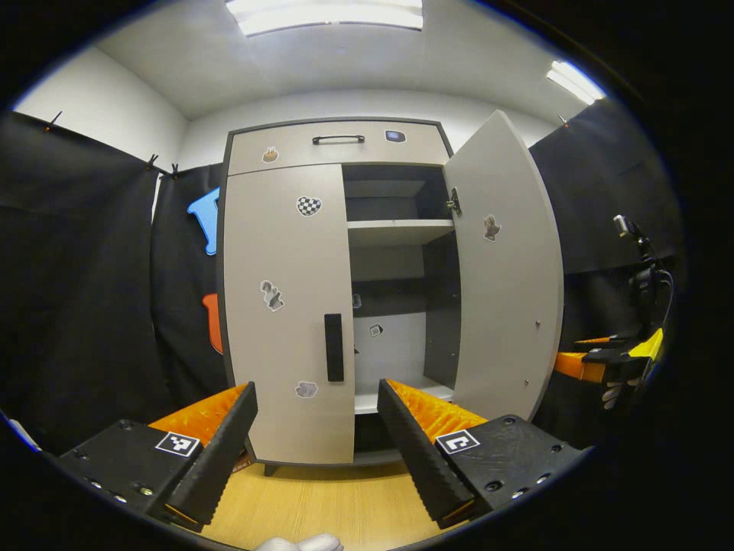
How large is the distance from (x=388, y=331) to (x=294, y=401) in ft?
0.562

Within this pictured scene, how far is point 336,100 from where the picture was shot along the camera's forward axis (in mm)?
875

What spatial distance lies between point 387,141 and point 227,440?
0.886 ft

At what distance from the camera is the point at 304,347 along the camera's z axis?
0.566ft

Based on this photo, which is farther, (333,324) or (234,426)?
(333,324)

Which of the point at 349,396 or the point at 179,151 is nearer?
the point at 349,396

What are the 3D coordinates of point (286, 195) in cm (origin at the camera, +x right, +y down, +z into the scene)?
(-6.3, -7.4, 18.0)

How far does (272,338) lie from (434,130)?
0.273m

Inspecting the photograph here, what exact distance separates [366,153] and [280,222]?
4.09 inches

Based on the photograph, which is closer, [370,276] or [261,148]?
[261,148]

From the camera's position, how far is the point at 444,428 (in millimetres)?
82

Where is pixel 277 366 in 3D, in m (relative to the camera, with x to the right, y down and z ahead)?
(-0.067, 0.080, 0.168)

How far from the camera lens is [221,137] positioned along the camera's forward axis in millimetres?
777

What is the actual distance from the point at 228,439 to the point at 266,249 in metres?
0.149

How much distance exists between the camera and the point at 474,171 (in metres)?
0.159

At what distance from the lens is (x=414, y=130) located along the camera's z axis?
0.676 feet

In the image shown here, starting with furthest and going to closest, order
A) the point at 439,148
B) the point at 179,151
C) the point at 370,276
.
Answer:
1. the point at 179,151
2. the point at 370,276
3. the point at 439,148

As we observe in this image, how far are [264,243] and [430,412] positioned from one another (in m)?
0.168

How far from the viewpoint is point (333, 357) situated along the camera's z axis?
170 millimetres

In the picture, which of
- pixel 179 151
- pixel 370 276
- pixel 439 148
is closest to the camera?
pixel 439 148

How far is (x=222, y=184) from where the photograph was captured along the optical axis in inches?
6.75

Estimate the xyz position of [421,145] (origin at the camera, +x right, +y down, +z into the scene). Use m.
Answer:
(0.059, -0.141, 0.204)

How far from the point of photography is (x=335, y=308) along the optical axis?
178 millimetres
